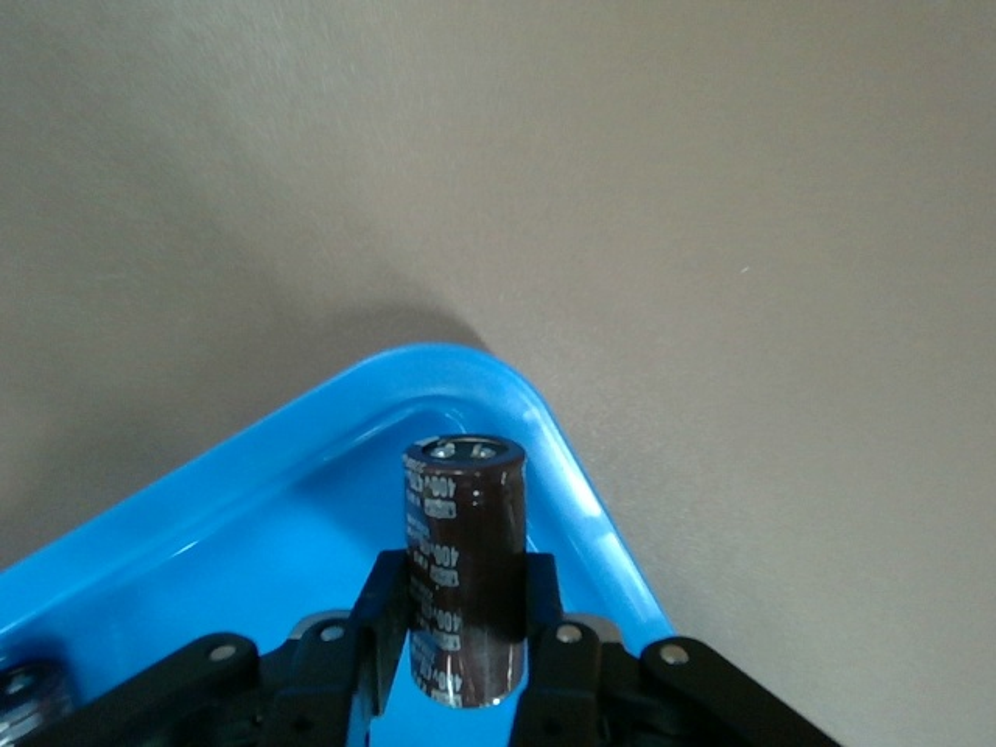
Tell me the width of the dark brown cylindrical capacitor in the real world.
26 millimeters
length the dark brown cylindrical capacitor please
62 millimeters
